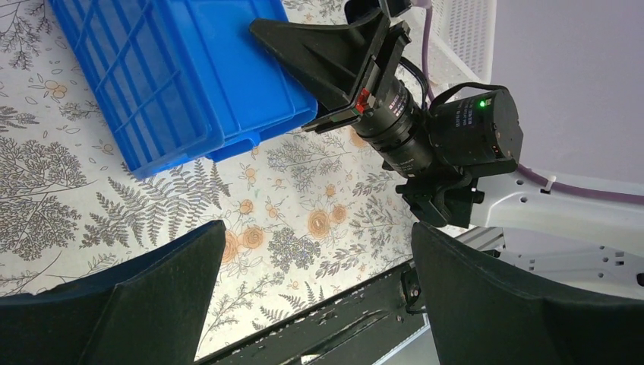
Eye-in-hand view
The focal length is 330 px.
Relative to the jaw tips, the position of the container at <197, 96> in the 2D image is higher.
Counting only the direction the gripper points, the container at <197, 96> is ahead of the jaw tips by 75 millimeters.
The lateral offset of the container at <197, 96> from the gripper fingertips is 69 millimeters left.
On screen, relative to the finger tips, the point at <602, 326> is lower.
